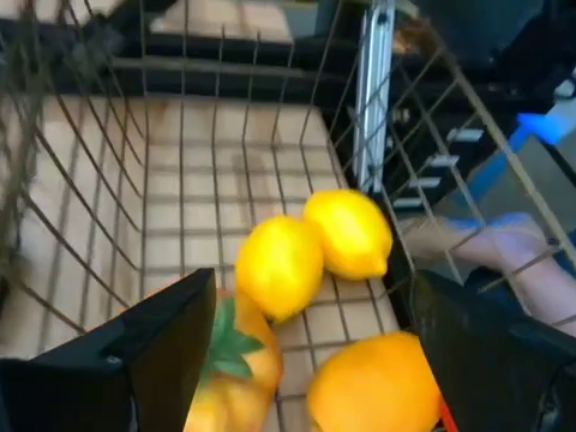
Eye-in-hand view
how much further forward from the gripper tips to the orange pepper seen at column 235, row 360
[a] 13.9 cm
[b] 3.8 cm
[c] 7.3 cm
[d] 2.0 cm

b

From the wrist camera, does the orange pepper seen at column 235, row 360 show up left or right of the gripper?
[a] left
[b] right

a

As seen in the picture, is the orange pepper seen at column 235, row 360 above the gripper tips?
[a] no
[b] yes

a

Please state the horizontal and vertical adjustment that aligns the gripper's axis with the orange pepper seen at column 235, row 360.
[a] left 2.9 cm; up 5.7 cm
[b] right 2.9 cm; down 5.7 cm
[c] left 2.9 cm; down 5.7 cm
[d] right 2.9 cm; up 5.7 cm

c

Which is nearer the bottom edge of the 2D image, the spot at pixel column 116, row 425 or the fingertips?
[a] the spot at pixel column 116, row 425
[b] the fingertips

a

